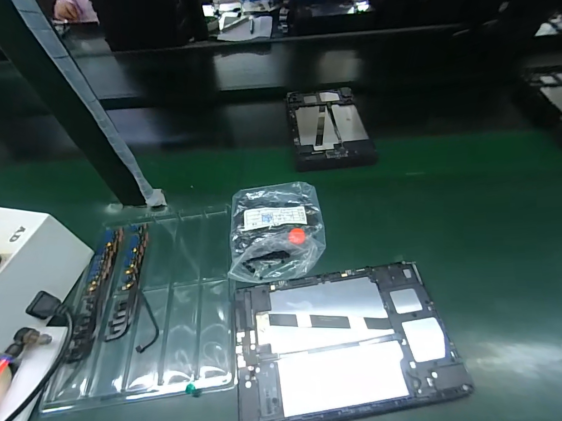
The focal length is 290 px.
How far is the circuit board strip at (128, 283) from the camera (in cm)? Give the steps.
Opposite edges: (138, 224), (115, 340)
Physical span ≈ 17.4 cm
Span in pixels = √((138 - 115)² + (340 - 224)²) = 118 px
Distance = focal length × physical span / span in pixels = 290 × 17.4 / 118 = 42.8 cm
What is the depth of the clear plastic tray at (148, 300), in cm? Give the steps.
Opposite edges: (143, 218), (143, 399)
Physical span ≈ 25.4 cm
Span in pixels = 399 - 218 = 181 px
Distance = focal length × physical span / span in pixels = 290 × 25.4 / 181 = 40.7 cm
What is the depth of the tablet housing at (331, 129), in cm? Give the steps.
Opposite edges: (294, 155), (374, 146)
Physical span ≈ 17.2 cm
Span in pixels = √((374 - 294)² + (155 - 146)²) = 81 px
Distance = focal length × physical span / span in pixels = 290 × 17.2 / 81 = 61.6 cm
